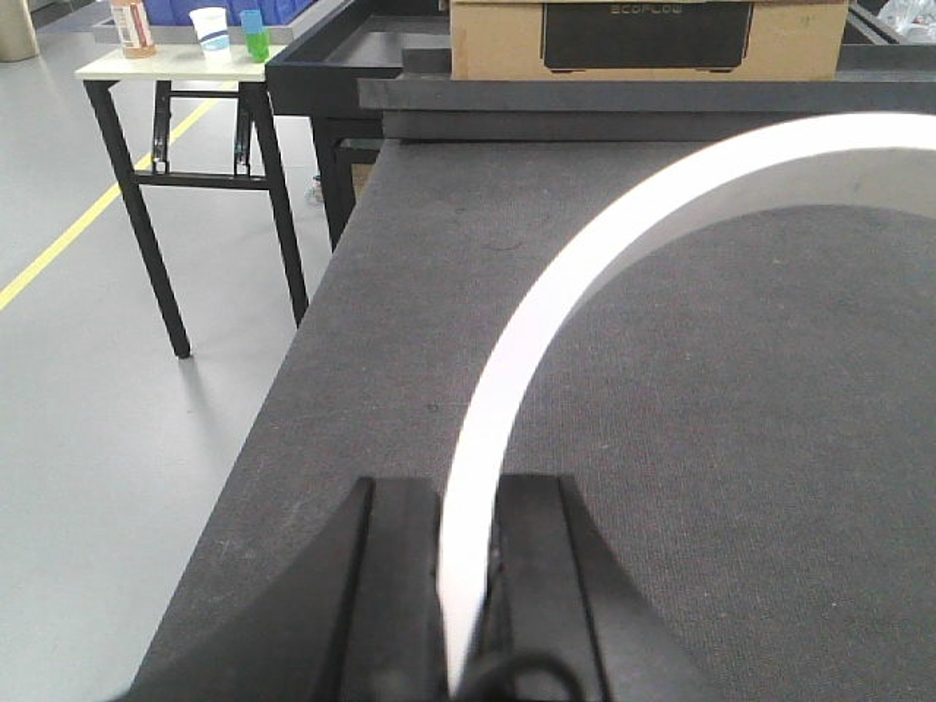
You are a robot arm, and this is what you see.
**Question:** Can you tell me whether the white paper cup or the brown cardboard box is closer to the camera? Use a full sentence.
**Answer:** Between the white paper cup and the brown cardboard box, the one more in the foreground is the brown cardboard box.

